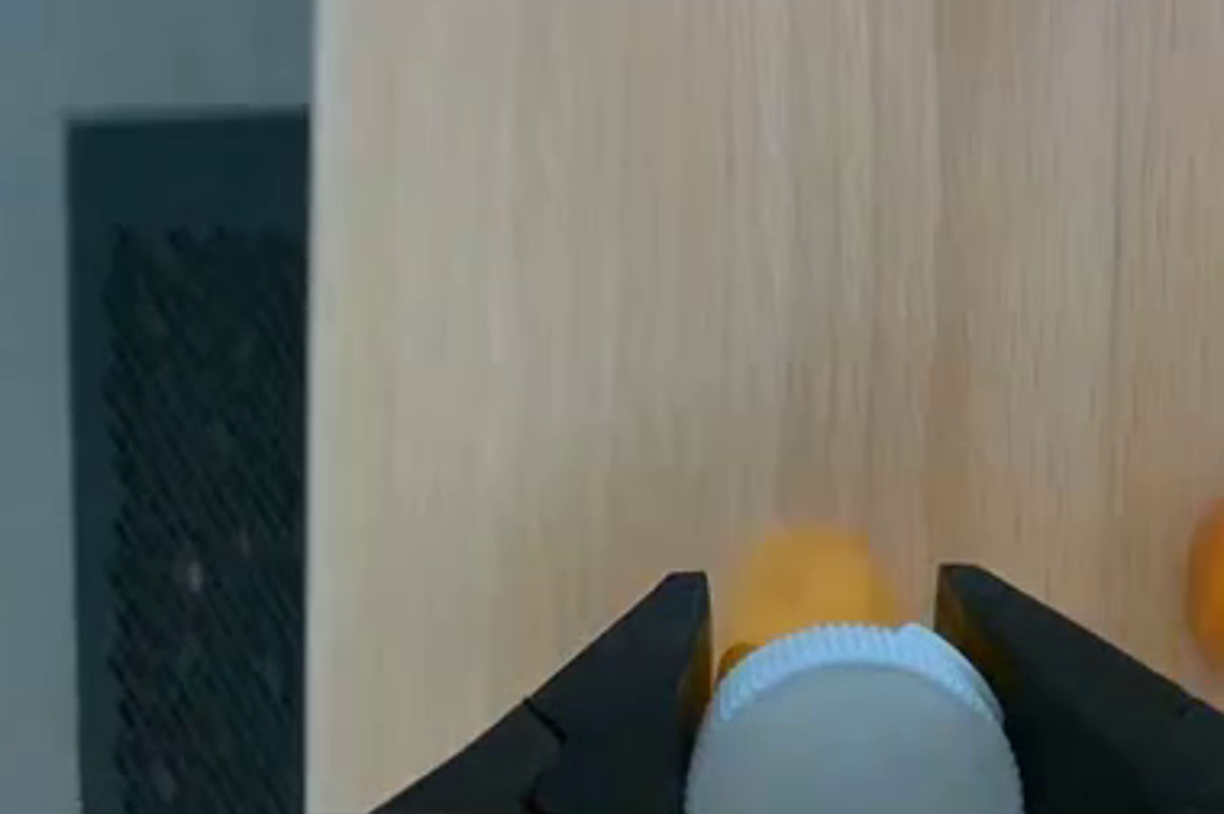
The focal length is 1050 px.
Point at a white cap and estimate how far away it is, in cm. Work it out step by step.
Position in the image: (854, 793)
Edges: (689, 801), (1022, 801)
Apparent size = 1022 - 689 = 333 px
True size ≈ 2.4 cm
Depth = focal length × true size / apparent size = 1050 × 2.4 / 333 = 7.6 cm
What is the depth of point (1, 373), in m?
1.221
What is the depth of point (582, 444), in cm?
16.2
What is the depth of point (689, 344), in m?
0.161
